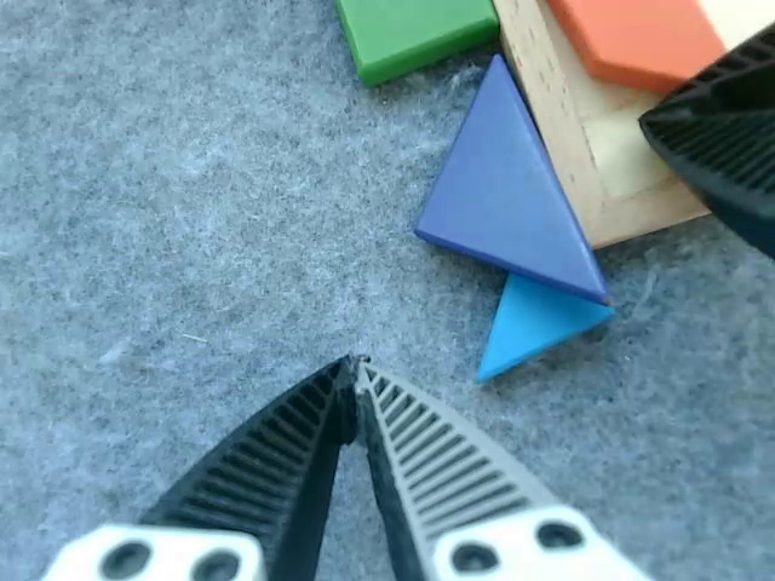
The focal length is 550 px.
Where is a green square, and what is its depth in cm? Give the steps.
Position in the image: (412, 30)
Opposite edges: (349, 43), (497, 43)
Size in the image = 497 − 349 = 148 px
True size ≈ 3.7 cm
Distance from the camera = focal length × true size / size in the image = 550 × 3.7 / 148 = 13.8 cm
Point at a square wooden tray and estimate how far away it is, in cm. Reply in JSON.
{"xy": [607, 162], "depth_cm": 12.5}
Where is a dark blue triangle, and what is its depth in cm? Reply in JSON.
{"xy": [514, 193], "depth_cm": 12.0}
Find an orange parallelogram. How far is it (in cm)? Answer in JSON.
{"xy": [641, 35], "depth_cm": 12.2}
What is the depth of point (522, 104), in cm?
12.6
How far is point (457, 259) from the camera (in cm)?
13.5
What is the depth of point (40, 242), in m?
0.153
